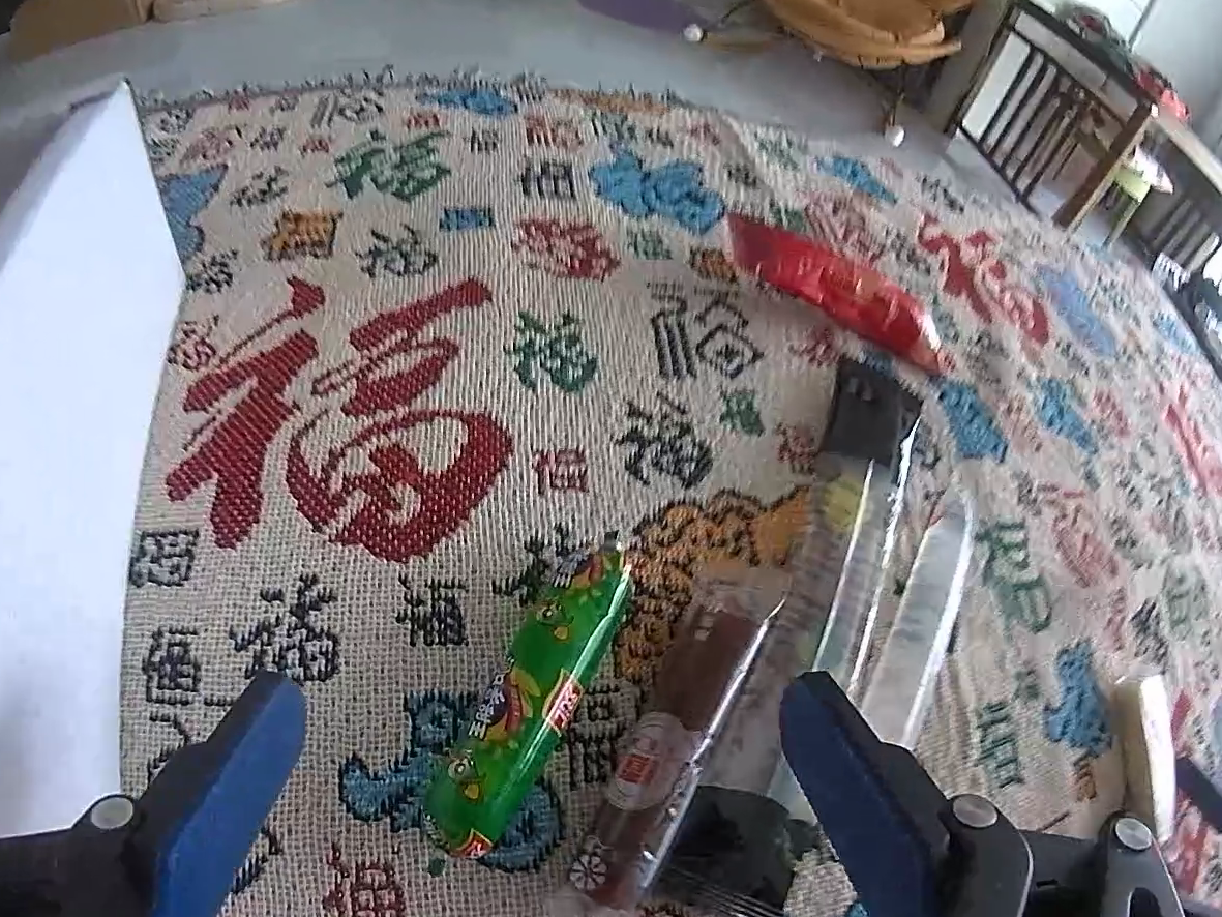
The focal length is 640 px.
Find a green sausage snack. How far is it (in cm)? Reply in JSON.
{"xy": [532, 703], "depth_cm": 15.2}
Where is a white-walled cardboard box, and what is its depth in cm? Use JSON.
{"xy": [15, 516], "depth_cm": 10.7}
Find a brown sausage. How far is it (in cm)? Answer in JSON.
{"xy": [672, 744], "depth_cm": 15.8}
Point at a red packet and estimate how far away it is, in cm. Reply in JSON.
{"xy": [832, 289], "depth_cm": 24.1}
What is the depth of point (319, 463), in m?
0.198
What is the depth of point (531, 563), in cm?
19.2
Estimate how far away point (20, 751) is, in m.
0.096
